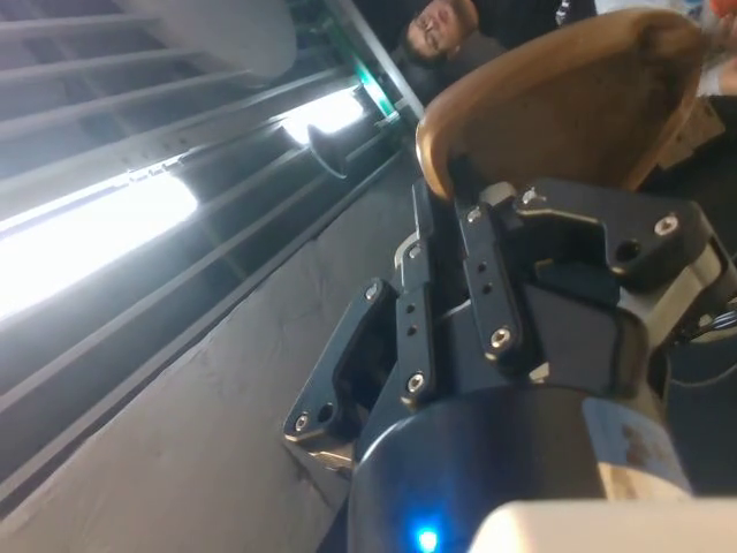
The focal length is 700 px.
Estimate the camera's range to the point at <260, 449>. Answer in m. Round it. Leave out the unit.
2.08

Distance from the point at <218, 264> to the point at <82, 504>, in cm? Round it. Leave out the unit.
102

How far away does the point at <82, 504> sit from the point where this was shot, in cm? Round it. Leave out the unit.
160

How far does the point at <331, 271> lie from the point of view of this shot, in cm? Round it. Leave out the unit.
282

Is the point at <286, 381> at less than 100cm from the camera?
No.

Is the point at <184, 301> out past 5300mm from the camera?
No.

